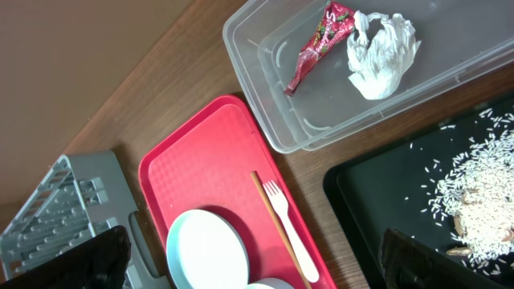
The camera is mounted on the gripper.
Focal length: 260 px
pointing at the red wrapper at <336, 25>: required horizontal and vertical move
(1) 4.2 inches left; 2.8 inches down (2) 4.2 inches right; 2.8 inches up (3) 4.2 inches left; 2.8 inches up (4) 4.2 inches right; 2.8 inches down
2

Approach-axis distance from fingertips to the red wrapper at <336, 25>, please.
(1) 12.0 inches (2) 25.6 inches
1

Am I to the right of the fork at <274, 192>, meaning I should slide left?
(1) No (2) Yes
1

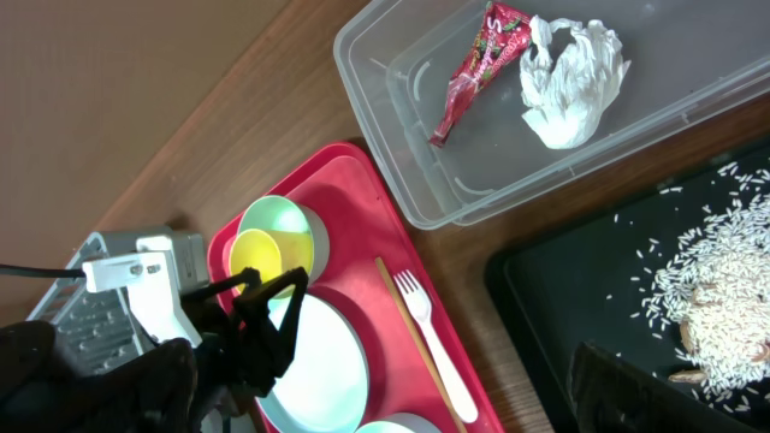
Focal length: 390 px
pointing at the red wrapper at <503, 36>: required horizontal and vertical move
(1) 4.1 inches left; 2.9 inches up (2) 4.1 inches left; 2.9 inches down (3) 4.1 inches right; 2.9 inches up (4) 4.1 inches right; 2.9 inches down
3

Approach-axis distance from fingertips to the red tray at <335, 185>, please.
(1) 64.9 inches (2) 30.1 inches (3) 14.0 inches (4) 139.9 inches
3

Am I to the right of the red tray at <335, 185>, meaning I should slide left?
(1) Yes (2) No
1

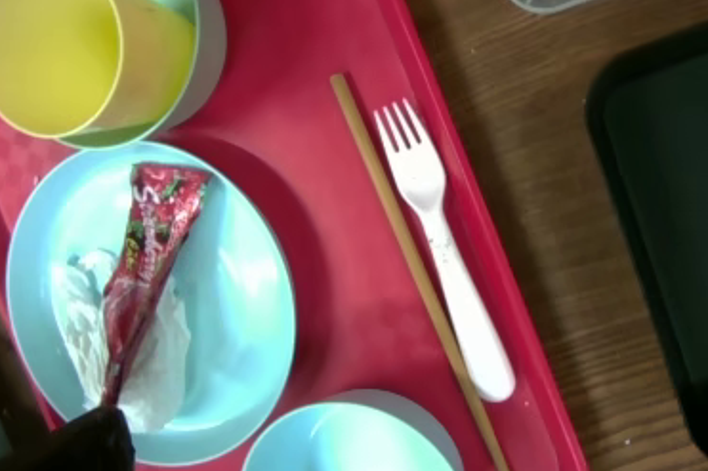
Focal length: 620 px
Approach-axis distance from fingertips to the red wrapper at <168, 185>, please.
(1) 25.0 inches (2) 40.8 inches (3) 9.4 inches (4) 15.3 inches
3

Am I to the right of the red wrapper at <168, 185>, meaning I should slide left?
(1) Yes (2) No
1

